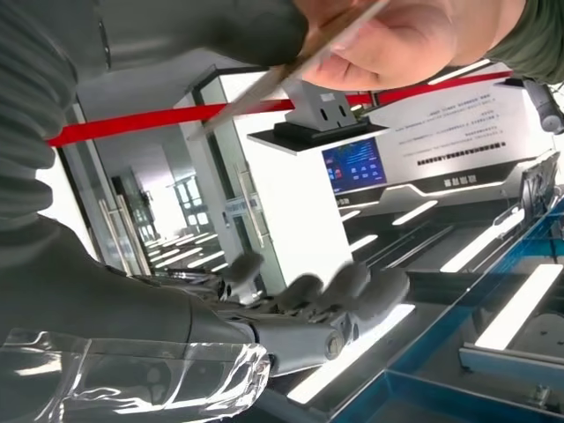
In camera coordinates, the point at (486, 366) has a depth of 7.6 ft.
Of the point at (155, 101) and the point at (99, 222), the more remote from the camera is the point at (155, 101).
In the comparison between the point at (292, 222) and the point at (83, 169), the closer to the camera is the point at (83, 169).
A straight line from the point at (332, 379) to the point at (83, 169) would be 8.5 ft long.
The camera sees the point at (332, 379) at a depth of 9.2 ft.
